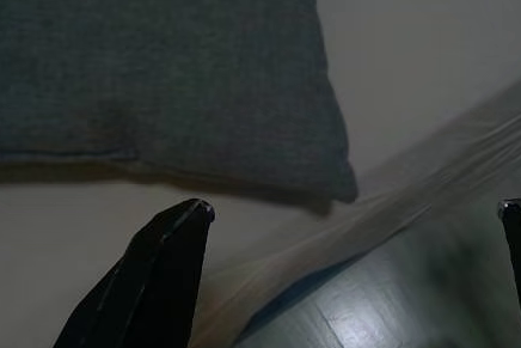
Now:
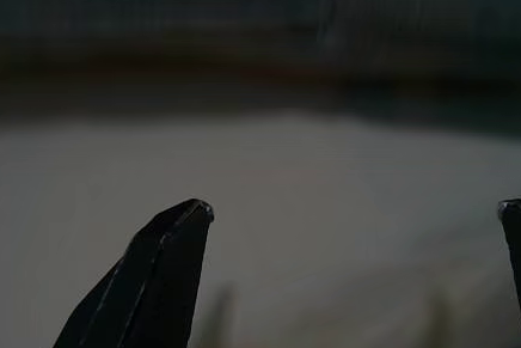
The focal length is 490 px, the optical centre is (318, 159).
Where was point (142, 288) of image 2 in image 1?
on the gripper
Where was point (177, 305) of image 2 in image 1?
on the gripper
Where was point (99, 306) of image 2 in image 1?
on the gripper
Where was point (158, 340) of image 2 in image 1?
on the gripper
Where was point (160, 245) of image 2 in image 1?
on the gripper
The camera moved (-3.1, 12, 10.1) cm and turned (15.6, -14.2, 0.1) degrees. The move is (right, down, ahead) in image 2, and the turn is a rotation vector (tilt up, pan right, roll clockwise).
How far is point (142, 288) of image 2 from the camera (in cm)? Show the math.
In image 1: it moves with the camera, so can't triangulate
Estimated depth ~ 7.7 cm
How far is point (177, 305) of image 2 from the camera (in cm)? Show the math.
In image 1: it moves with the camera, so can't triangulate
Estimated depth ~ 9.3 cm
